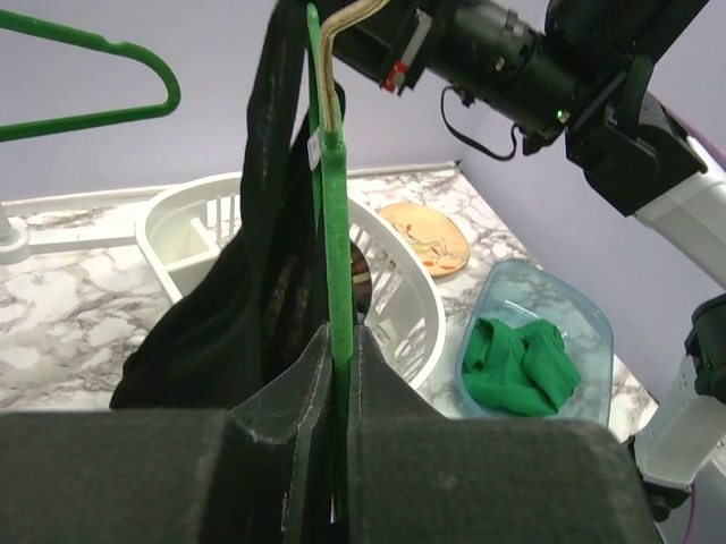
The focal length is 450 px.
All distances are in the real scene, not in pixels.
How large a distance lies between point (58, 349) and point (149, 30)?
45.4 centimetres

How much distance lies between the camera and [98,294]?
2.114 ft

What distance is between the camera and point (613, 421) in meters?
0.776

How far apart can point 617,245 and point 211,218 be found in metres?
0.772

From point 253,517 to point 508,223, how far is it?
44.55 inches

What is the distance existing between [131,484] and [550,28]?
1.087 feet

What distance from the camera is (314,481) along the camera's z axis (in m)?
0.068

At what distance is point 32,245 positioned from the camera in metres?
0.646

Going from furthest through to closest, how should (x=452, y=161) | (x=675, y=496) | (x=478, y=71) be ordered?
(x=452, y=161), (x=675, y=496), (x=478, y=71)

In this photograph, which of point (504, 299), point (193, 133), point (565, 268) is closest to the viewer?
point (193, 133)

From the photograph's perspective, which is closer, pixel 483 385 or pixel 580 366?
pixel 483 385

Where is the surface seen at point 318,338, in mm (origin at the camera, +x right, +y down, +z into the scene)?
(-14, 17, 126)

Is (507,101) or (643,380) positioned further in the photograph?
(643,380)

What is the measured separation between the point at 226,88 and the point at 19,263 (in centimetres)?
41.1

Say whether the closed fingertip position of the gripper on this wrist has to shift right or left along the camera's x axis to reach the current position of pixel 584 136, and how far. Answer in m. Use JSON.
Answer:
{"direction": "right", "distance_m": 0.152}

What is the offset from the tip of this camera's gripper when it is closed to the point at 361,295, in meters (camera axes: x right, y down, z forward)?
(-0.001, 0.007, 0.501)

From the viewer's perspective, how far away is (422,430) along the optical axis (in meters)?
0.033

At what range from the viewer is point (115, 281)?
0.664 metres

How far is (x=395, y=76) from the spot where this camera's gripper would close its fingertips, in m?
0.212

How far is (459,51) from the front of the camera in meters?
0.286

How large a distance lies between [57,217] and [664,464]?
3.073 ft

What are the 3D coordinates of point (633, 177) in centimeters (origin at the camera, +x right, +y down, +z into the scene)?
(18.0, -6.7, 29.5)

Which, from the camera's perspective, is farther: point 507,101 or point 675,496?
point 675,496

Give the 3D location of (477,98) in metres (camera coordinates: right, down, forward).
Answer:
(0.078, -0.126, 0.311)

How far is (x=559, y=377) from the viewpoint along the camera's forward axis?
0.677 metres

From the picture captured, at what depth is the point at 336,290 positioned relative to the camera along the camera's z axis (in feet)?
0.364

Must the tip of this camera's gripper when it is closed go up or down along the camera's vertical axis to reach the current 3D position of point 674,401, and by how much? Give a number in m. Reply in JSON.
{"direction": "down", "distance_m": 0.119}
